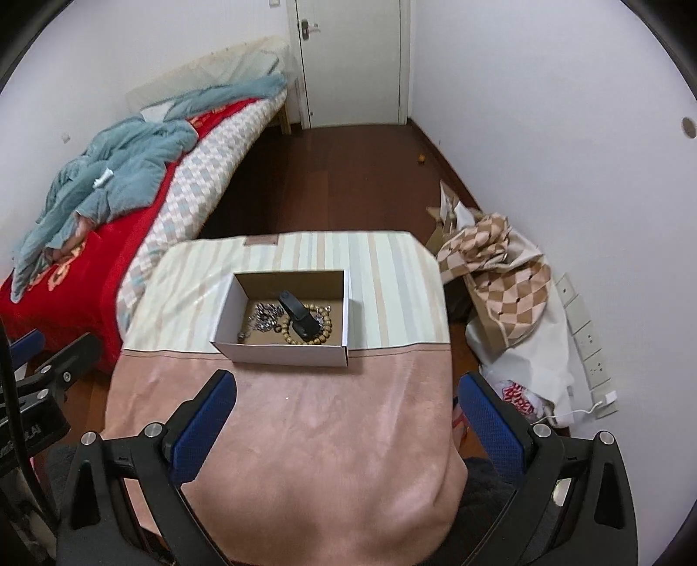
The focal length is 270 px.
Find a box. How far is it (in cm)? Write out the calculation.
Position in the image: (318, 288)
Edges: (278, 364), (281, 271)
Span in the image = √((281 − 278)² + (364 − 271)²) = 93 px
True span ≈ 13.7 cm
Depth = focal length × true span ÷ span in the image = 270 × 13.7 ÷ 93 = 39.8 cm
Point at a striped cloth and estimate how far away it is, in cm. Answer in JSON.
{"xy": [397, 301], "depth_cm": 43.1}
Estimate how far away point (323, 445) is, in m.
0.31
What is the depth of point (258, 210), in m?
1.33
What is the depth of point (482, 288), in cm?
76.1
